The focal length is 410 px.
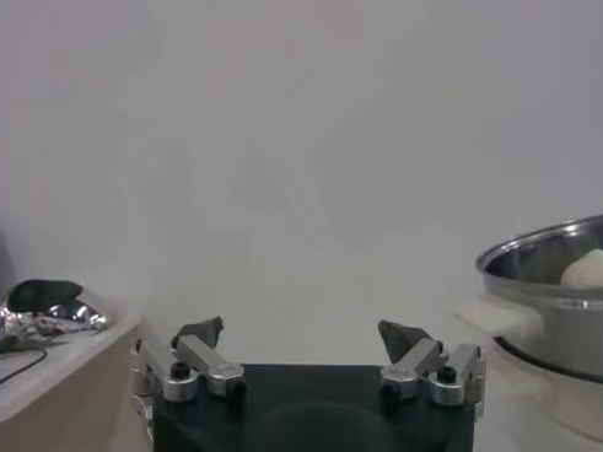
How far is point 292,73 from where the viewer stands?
71.3cm

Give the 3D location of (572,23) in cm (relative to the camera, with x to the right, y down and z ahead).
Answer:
(44.4, -33.0, 68.2)

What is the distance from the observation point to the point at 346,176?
0.71 meters

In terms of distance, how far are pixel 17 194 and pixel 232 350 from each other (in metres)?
0.51

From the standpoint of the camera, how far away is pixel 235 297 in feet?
2.42

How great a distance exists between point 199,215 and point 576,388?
0.59 metres

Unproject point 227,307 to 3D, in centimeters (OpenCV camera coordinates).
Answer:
(-13.6, 15.0, 73.8)

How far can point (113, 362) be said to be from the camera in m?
0.75

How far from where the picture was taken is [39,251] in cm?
75.0

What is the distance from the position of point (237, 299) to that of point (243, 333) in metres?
0.07

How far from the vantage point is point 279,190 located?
722mm

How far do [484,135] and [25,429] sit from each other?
3.350ft

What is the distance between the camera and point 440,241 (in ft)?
2.33

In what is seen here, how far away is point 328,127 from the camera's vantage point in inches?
28.05

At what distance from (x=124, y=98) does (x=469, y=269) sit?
0.69 m

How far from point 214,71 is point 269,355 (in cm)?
52.2

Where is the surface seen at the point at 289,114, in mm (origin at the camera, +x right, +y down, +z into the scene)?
(-22, -195, 716)

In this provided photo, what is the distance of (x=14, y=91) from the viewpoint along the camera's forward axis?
740mm
